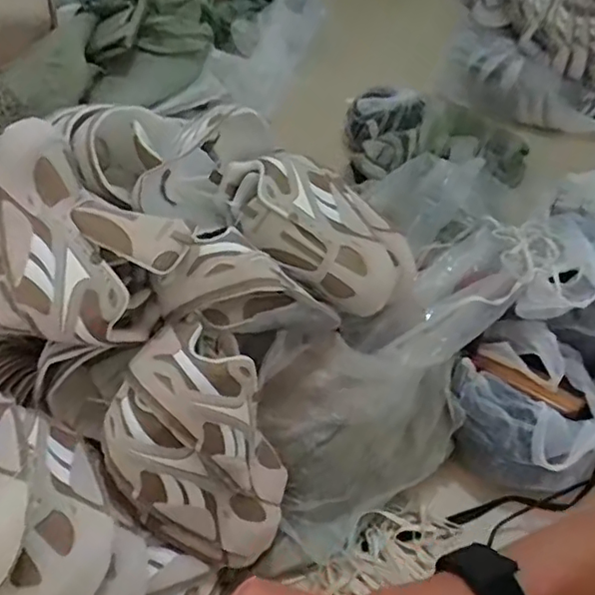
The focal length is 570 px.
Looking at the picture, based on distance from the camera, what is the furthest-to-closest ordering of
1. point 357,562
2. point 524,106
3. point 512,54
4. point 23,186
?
point 524,106
point 512,54
point 357,562
point 23,186

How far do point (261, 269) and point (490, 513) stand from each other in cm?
46.4

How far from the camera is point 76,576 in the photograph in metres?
0.53

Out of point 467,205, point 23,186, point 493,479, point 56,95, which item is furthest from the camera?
point 56,95

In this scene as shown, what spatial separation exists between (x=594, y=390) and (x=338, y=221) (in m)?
0.42

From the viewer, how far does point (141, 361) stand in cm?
60.6

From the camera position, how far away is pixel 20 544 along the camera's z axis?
49.6 centimetres

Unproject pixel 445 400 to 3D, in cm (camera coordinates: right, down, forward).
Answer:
(20.0, 14.0, 76.6)

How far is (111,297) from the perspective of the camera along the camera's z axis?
1.948 ft

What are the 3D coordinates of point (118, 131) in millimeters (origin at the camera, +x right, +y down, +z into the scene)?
(-248, -230, 784)

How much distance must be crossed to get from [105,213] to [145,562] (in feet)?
1.24

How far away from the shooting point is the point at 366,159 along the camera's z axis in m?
1.18

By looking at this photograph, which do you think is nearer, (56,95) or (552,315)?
(552,315)

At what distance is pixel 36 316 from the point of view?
1.954ft

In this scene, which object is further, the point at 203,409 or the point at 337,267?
the point at 337,267

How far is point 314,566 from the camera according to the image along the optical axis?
709mm

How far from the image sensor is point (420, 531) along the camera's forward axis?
29.31 inches

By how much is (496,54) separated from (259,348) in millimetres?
1066

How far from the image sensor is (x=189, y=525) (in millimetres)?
624

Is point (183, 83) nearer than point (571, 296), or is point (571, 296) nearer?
point (571, 296)

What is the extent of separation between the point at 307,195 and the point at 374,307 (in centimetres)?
17.1

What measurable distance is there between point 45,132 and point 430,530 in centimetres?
67.0

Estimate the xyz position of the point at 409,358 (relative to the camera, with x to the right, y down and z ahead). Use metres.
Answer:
(0.141, 0.077, 0.714)
